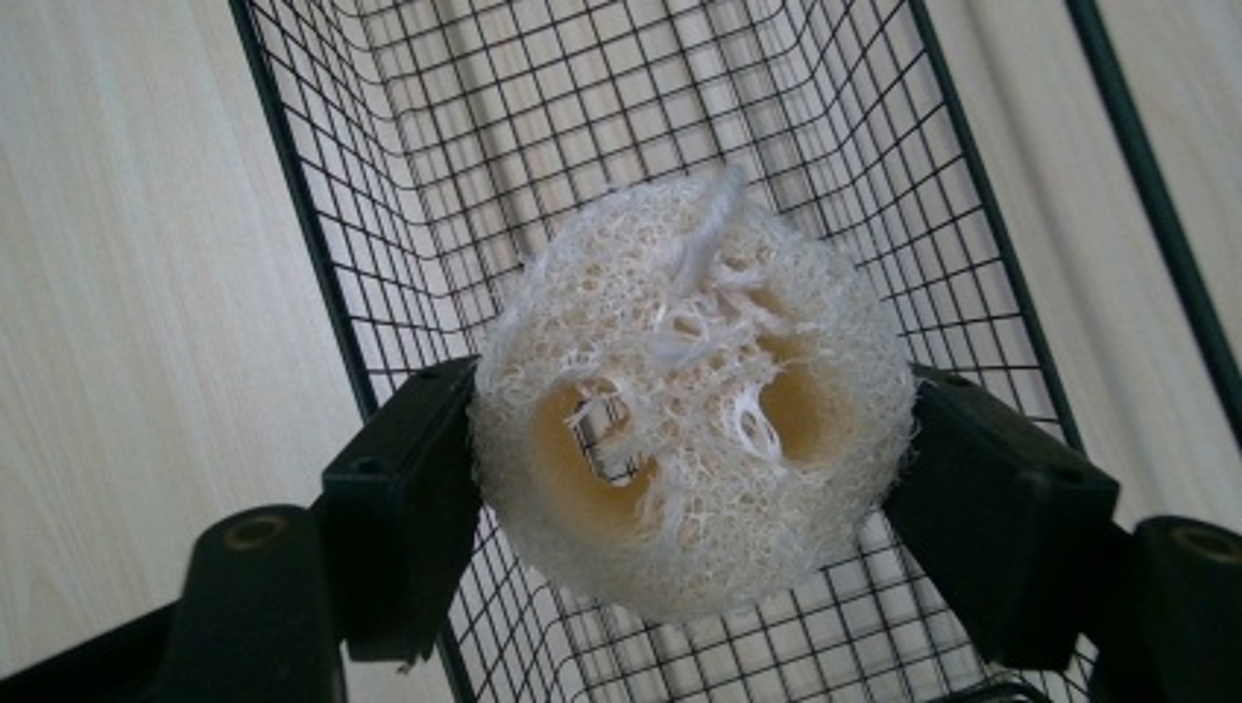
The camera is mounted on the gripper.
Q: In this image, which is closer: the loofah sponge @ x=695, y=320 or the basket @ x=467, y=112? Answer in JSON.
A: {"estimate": "loofah sponge"}
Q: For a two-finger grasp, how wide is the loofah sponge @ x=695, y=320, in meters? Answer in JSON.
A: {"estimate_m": 0.053}
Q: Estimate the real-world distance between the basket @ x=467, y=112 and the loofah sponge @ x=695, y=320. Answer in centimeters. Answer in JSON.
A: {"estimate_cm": 17.7}
